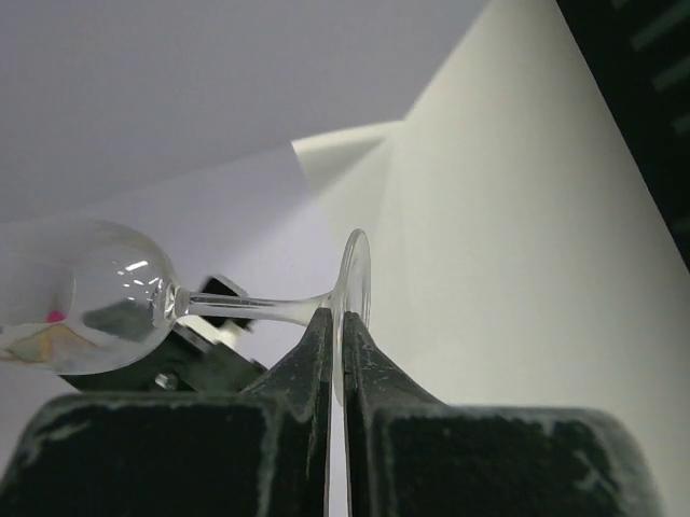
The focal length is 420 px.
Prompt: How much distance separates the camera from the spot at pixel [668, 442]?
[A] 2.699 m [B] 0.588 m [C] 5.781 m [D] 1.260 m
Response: D

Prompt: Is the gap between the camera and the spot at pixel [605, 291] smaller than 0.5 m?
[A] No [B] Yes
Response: A

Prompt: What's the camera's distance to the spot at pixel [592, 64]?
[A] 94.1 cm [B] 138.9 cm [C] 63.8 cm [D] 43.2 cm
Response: B

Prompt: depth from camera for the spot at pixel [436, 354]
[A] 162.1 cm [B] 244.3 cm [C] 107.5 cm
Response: C

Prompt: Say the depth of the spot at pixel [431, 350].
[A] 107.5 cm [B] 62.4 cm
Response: A

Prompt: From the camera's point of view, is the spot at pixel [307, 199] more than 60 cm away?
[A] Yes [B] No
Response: A

